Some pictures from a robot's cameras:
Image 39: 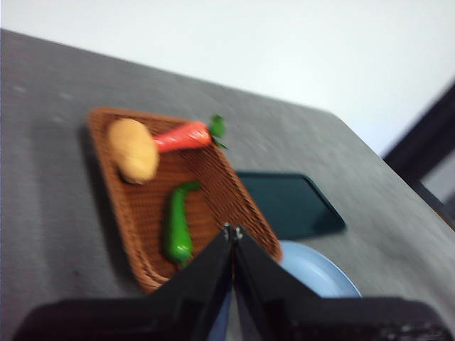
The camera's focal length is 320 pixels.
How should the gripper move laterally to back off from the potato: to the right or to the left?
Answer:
right
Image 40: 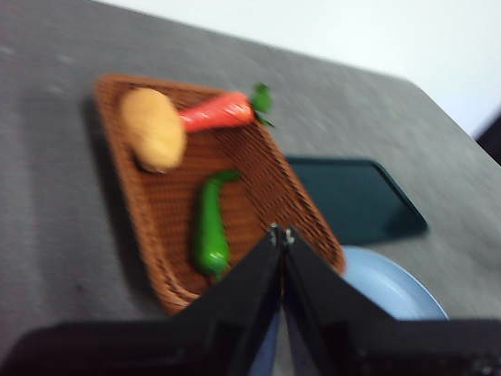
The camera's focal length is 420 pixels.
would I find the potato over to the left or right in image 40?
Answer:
left
